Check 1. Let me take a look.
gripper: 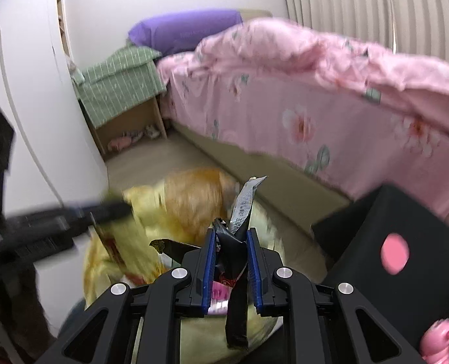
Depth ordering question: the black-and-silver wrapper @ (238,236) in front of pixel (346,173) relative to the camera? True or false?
true
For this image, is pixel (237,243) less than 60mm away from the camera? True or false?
false
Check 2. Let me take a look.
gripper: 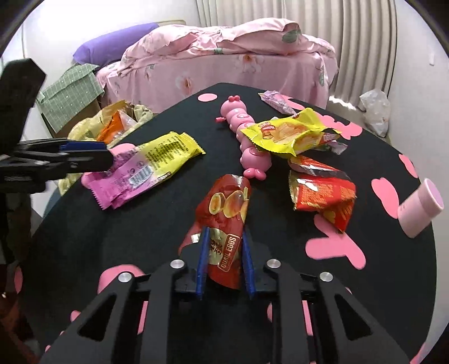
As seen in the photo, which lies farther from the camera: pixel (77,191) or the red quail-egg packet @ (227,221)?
pixel (77,191)
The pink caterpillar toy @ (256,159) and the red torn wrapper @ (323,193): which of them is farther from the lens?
the pink caterpillar toy
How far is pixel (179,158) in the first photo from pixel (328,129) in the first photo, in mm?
1068mm
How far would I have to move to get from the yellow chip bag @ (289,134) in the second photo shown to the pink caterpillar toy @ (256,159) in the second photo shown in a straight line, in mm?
51mm
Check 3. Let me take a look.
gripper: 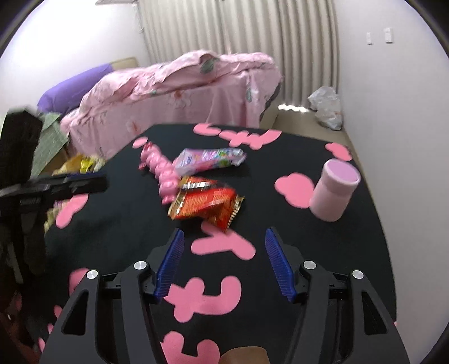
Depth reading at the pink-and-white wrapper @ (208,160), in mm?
281mm
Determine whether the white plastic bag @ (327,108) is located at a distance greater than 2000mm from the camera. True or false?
false
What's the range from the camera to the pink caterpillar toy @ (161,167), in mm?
256mm
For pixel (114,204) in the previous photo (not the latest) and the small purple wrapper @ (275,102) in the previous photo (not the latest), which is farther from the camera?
the small purple wrapper @ (275,102) in the previous photo (not the latest)
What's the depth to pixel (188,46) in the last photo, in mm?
1836mm
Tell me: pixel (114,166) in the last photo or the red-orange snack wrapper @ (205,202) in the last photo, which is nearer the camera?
the red-orange snack wrapper @ (205,202) in the last photo
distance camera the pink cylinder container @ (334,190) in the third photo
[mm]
172mm
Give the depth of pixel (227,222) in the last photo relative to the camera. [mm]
195mm
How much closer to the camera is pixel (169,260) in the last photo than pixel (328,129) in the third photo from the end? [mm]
350mm
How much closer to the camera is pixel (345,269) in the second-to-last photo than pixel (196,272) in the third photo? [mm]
48mm
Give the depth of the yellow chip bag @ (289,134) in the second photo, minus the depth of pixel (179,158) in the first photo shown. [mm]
-1171mm
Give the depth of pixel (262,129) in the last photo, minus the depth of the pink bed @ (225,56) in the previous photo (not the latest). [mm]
-63mm
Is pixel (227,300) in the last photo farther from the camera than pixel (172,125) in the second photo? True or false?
false
